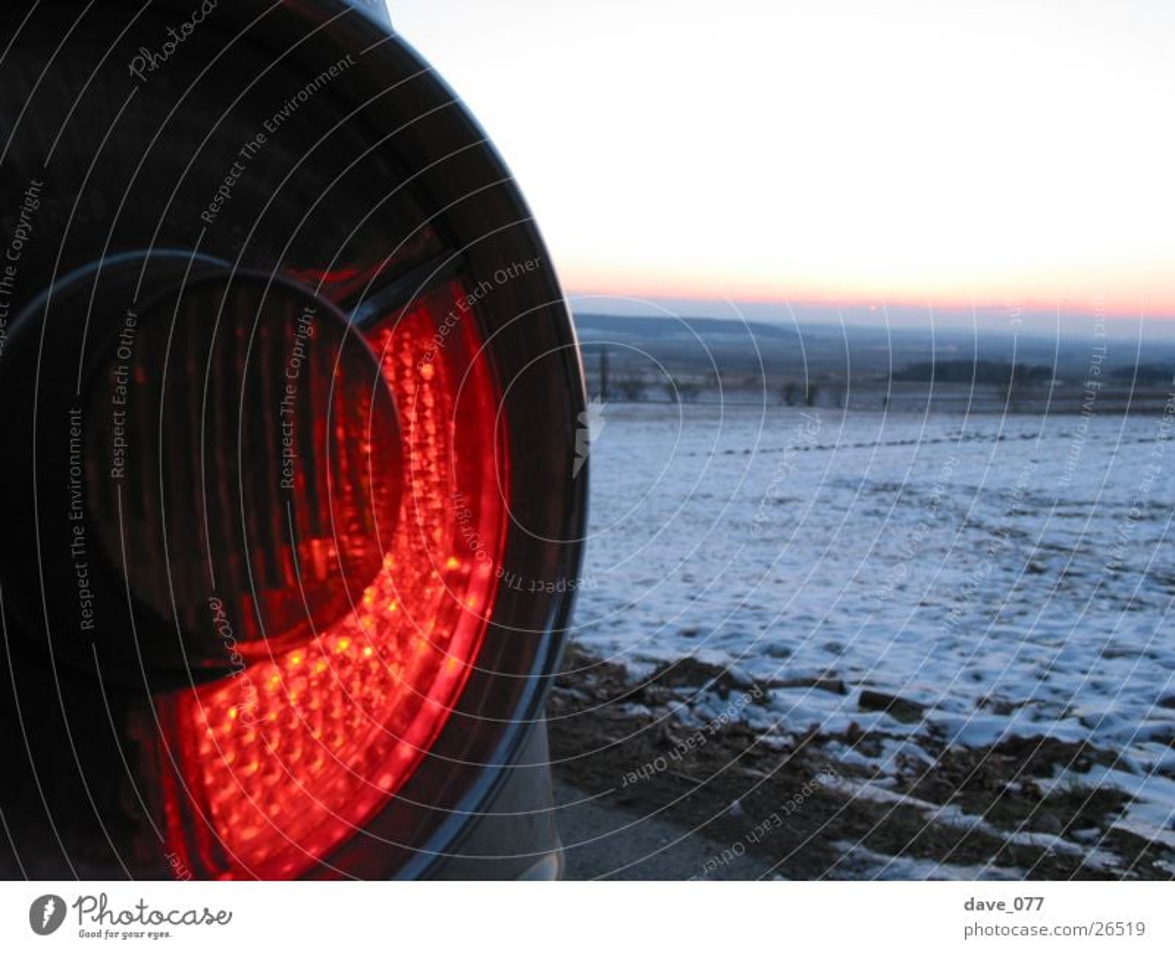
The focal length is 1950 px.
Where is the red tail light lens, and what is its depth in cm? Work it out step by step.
Position in the image: (369, 658)
Edges: (241, 874), (470, 314)
Apparent size = sqrt((470 - 241)**2 + (874 - 314)**2) = 605 px
Real size ~ 13.0 cm
Distance = focal length * real size / apparent size = 1950 * 13.0 / 605 = 41.9 cm
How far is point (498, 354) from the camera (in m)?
0.427
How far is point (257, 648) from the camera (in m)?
0.393
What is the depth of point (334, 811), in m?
0.416
